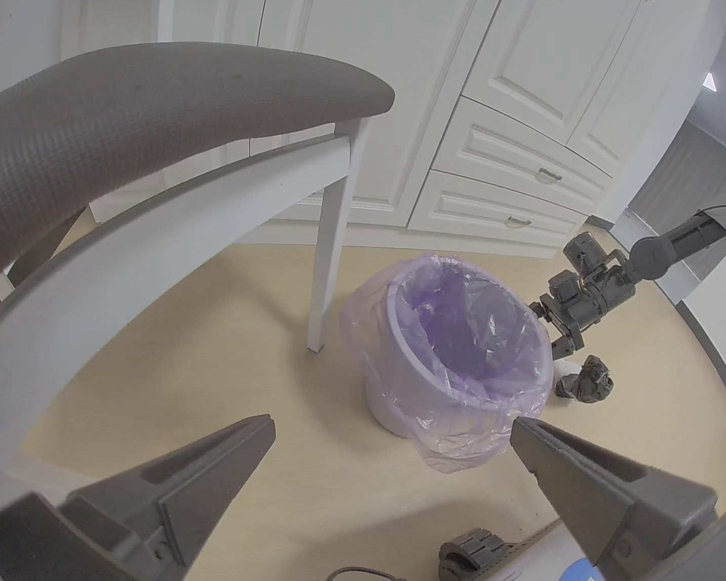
Is pixel x=499, y=83 nearer the camera than pixel x=333, y=153 is?
=> no
Is pixel x=509, y=81 nearer the camera than pixel x=514, y=247 is?
=> yes
Is pixel x=568, y=362 nearer the camera than pixel x=396, y=317 is?
=> no
Range to pixel x=414, y=335? Roughly is fine.
=> 27 centimeters
Please determine how far apart pixel x=509, y=81 and pixel x=514, y=247 are. Roughly is fine.
=> 60 centimeters
Pixel x=499, y=83 is how far from pixel x=396, y=317? Roughly is fine.
=> 56 centimeters
How far apart are pixel x=568, y=362 and pixel x=414, y=335 in real space, point to point? Roughly is fine.
=> 54 centimeters
